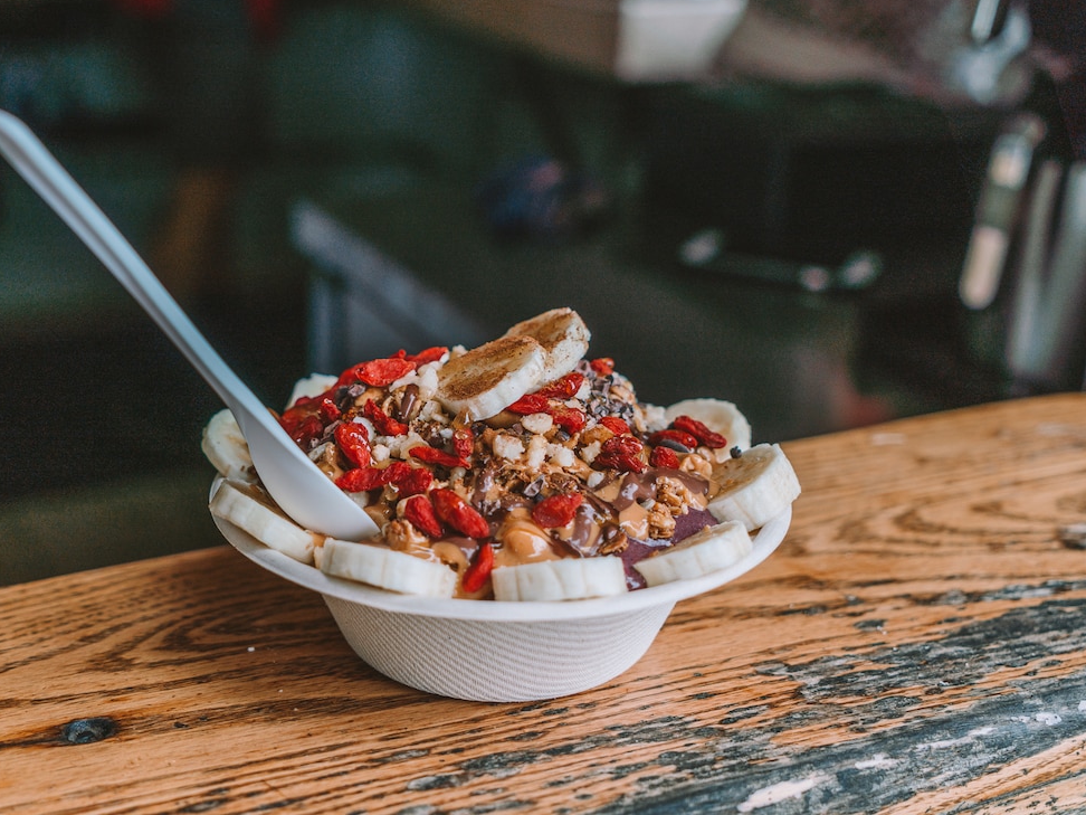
Find the depth of the banana slice at (386, 568). Answer in centimetres.
36.3
Has pixel (534, 387) got more than 29 centimeters of space between it and the camera? True or false?
True.
the depth at the white plastic spoon, in centimetres?
35.1
The white paper bowl at (497, 631) is how far from the camera, in centimetres?
37.5
